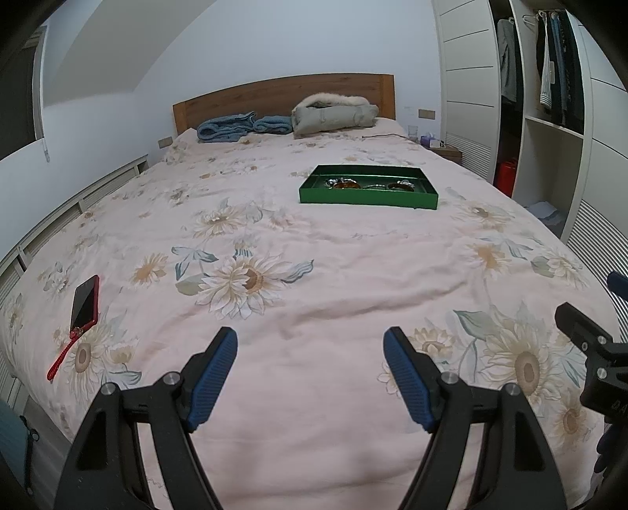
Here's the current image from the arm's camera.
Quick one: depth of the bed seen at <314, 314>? approximately 26.3 cm
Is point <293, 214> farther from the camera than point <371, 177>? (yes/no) no
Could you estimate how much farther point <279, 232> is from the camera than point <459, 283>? approximately 13.7 cm
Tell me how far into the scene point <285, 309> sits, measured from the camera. approximately 27.1 cm
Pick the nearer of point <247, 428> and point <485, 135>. point <247, 428>
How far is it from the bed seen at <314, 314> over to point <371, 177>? approximately 51.1 cm
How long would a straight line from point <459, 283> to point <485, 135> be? approximately 161.5 cm
